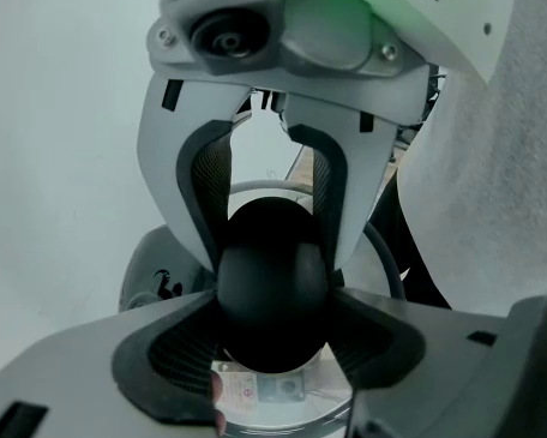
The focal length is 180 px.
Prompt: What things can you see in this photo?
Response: I can see pale gripper jaws with dark ribbed pads, a black rounded object, a clear round surface behind it, some fingertips and a grey textured surface on the right.

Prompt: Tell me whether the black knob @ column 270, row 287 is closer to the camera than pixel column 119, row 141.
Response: Yes

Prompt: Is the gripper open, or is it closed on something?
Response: It looks closed around a black rounded object, with its jaws against the sides.

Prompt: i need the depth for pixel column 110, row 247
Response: About 35.9 centimetres

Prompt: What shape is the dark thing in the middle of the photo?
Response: It is rounded, like a smooth bulb or knob.

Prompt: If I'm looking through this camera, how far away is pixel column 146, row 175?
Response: About 8.2 centimetres

